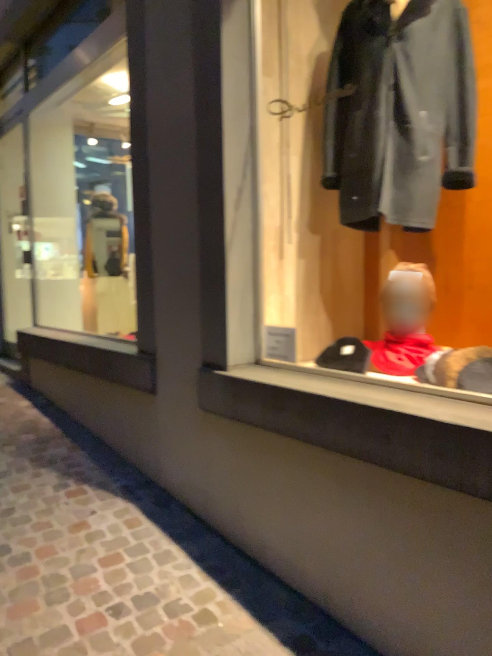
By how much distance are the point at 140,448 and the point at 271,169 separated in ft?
5.19

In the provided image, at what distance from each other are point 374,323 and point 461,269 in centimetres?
43

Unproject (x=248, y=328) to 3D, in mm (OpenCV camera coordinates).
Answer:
(15, 30, 2256)

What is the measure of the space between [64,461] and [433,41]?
2644mm

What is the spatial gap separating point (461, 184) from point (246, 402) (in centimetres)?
127

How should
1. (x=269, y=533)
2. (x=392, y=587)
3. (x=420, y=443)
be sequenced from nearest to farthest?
(x=420, y=443) → (x=392, y=587) → (x=269, y=533)

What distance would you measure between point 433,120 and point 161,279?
1.31 m

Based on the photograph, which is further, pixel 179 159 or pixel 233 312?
pixel 179 159

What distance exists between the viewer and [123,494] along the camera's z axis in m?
2.61

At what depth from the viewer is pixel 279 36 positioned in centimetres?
230

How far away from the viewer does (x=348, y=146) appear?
2.24 meters

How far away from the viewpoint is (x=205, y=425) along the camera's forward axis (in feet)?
7.75

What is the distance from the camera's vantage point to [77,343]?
352 centimetres

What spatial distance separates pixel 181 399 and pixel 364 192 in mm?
1193

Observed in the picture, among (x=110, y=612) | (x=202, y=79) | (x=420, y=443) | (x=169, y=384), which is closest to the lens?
(x=420, y=443)

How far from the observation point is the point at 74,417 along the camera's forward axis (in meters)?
3.68

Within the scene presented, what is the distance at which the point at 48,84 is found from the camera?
12.8 ft

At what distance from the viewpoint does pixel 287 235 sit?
7.97 ft

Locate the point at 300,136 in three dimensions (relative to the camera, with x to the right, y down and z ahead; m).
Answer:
(0.24, -0.82, 2.43)

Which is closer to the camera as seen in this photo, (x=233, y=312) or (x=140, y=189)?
(x=233, y=312)

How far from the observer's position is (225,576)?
2023mm

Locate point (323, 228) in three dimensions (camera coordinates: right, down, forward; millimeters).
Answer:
(364, -434, 2574)

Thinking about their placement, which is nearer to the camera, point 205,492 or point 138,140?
point 205,492
